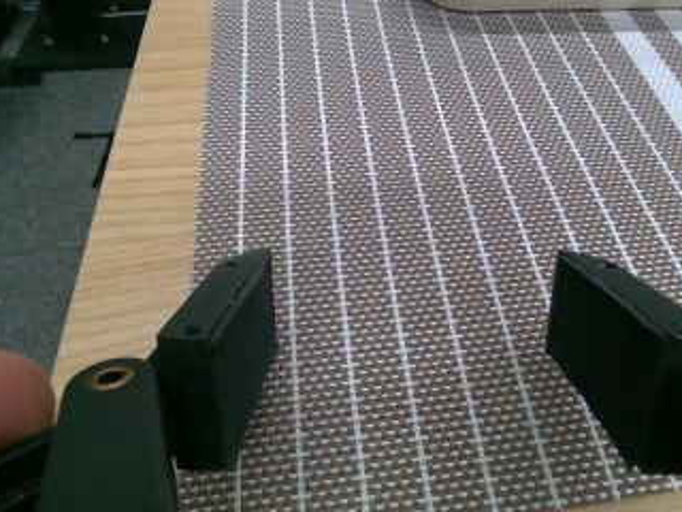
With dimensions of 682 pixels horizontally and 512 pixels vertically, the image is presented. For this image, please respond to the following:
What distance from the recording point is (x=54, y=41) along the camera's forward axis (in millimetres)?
1224

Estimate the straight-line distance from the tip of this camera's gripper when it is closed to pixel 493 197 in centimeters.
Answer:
4.0

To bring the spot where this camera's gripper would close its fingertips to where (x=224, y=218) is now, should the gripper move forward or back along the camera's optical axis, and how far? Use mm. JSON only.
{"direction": "forward", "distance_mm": 18}

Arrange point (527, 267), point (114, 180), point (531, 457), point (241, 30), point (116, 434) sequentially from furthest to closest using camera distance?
point (241, 30), point (114, 180), point (527, 267), point (531, 457), point (116, 434)

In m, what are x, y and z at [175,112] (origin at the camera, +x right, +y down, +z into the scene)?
(-0.054, -0.047, 0.155)

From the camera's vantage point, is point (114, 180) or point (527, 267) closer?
point (527, 267)

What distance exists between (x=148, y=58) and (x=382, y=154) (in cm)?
9.5

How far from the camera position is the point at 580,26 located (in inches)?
6.73

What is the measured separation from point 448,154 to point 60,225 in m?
0.990

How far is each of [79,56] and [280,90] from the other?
1.288 metres

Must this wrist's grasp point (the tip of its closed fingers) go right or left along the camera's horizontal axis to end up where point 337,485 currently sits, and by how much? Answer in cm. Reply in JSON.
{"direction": "left", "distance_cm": 1.8}

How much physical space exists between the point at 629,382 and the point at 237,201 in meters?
0.105

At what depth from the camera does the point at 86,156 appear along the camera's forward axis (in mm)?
1035

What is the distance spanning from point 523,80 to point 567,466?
0.124m

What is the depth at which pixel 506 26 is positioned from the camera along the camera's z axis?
172 mm

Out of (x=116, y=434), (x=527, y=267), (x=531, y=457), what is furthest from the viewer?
(x=527, y=267)

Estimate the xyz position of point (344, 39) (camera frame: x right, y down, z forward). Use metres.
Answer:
(0.001, -0.080, 0.171)

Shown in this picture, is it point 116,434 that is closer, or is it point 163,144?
point 116,434

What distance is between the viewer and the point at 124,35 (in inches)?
48.43

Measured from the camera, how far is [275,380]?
10.6cm

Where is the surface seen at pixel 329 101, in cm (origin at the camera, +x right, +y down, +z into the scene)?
(-0.4, -5.1, 15.4)

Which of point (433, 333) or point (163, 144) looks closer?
point (433, 333)

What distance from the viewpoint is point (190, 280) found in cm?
12.2

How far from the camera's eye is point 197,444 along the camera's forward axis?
69mm

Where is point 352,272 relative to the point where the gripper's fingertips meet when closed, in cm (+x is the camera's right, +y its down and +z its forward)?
(-1.4, -0.3, 0.7)

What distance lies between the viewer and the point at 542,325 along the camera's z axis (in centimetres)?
11.0

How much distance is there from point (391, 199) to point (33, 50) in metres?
1.424
